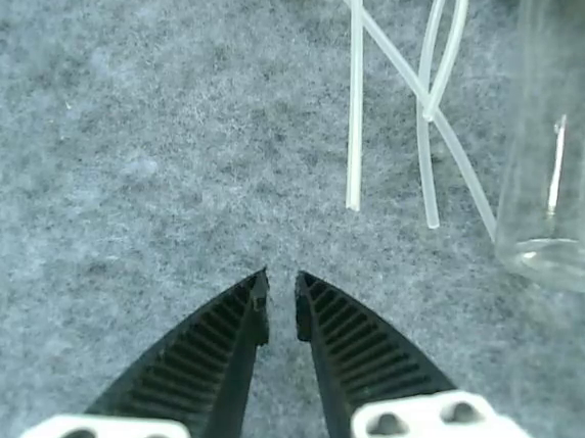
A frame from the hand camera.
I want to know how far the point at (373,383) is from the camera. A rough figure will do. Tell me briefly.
Seen from the camera, the point at (373,383) lies at a depth of 9 centimeters.
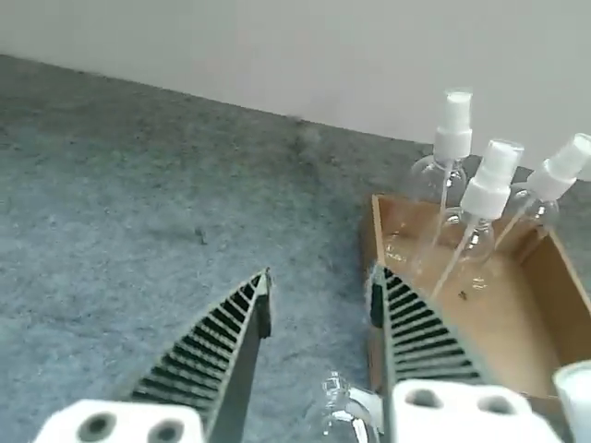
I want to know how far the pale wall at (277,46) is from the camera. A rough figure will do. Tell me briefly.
Seen from the camera, the pale wall at (277,46) lies at a depth of 42 centimeters.
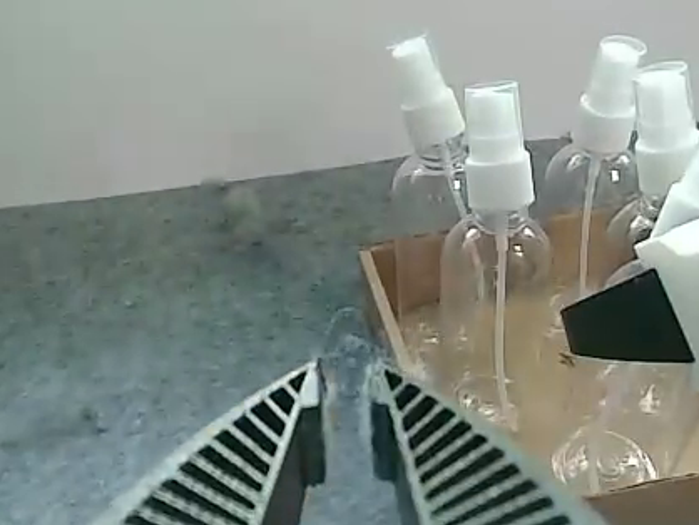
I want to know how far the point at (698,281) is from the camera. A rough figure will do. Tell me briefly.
Seen from the camera, the point at (698,281) lies at a depth of 17 centimeters.
